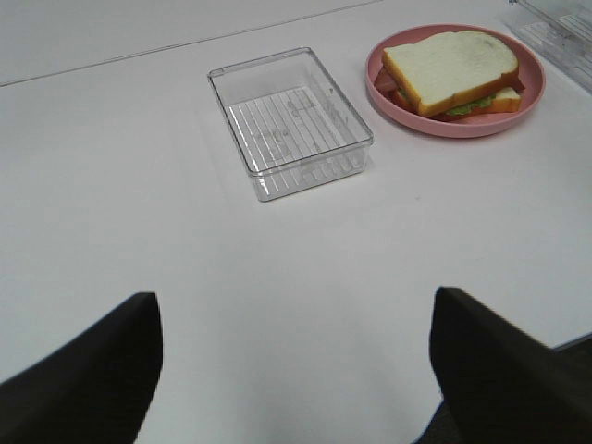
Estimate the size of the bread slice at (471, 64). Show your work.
Physical size ≈ 13.9 cm
Opposite edges: (399, 84), (512, 53)
Apparent size = √((512 − 399)² + (84 − 53)²) = 117 px
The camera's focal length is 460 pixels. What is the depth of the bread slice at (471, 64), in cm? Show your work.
Distance from the camera = focal length × physical size ÷ apparent size = 460 × 13.9 ÷ 117 = 54.6 cm
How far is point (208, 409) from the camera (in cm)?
34.3
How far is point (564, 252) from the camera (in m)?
0.417
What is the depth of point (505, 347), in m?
0.087
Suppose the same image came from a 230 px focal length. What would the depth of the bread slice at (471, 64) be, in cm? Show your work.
Distance from the camera = focal length × physical size ÷ apparent size = 230 × 13.9 ÷ 117 = 27.3 cm
